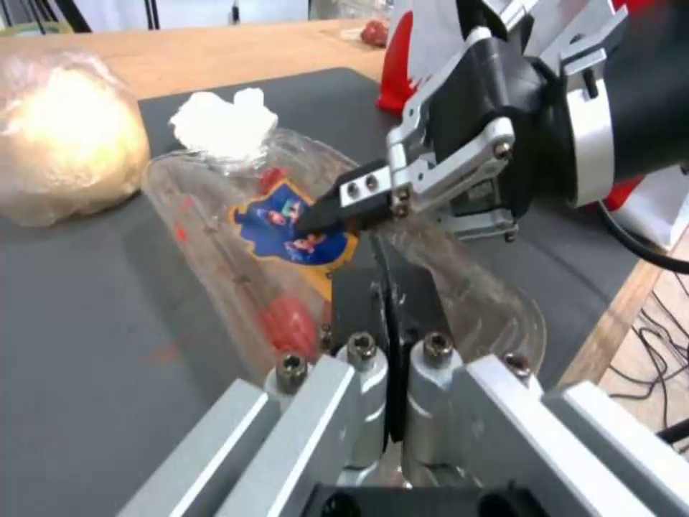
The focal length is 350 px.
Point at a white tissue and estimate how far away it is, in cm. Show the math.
Location: (214, 126)
Edges: (173, 128), (277, 122)
Apparent size = √((277 − 173)² + (128 − 122)²) = 104 px
True size ≈ 8.0 cm
Distance from the camera = focal length × true size / apparent size = 350 × 8.0 / 104 = 26.9 cm
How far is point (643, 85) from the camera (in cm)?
11.8
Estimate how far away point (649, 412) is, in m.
1.12
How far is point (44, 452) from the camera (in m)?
0.13
